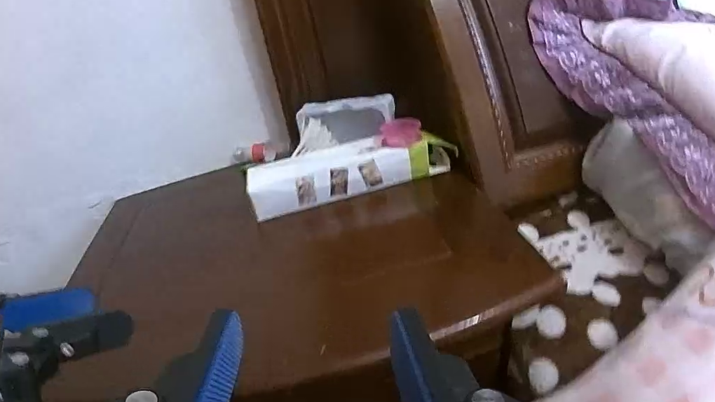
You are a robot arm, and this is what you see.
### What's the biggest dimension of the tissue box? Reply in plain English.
It measures roughly 0.215 meters.

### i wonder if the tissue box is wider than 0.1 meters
nope

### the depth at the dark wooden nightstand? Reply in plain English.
The camera is 0.333 meters from the dark wooden nightstand.

